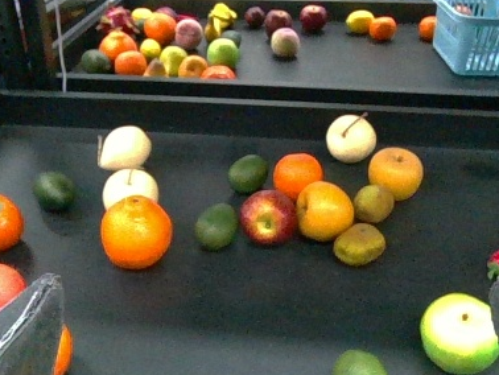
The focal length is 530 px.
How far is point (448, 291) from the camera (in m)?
0.692
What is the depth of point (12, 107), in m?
1.130
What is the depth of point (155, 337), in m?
0.635
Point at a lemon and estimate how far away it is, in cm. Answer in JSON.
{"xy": [359, 19], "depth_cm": 159.2}
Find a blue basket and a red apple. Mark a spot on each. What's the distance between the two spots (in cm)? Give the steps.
Blue basket: pixel (483, 41), depth ~ 126.5 cm
Red apple: pixel (266, 213), depth ~ 75.9 cm
Difference in the image plane ~ 67.9 cm
Depth difference = 126.5 - 75.9 = 50.6 cm
Distance = sqrt(difference in the image plane**2 + depth difference**2) = sqrt(67.9**2 + 50.6**2) = 84.7 cm
